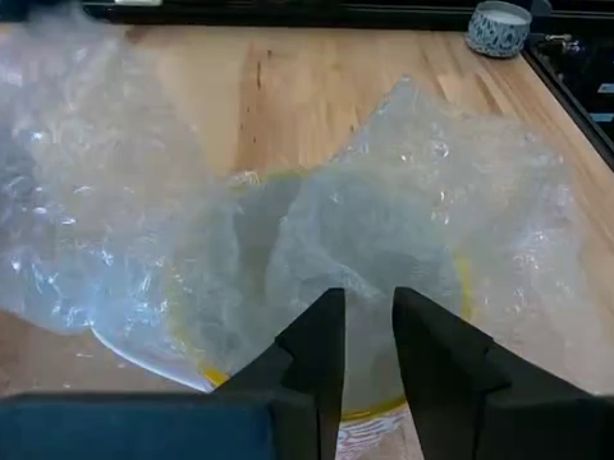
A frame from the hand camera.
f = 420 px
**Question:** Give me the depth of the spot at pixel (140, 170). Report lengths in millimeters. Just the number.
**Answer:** 329

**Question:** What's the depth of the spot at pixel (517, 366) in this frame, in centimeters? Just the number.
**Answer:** 6

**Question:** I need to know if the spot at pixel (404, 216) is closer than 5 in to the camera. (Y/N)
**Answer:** N.

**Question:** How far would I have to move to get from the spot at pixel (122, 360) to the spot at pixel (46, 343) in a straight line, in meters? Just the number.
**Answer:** 0.04

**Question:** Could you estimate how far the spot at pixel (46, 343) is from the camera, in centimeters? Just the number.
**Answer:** 22

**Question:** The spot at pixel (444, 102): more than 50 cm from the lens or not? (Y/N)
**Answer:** N.

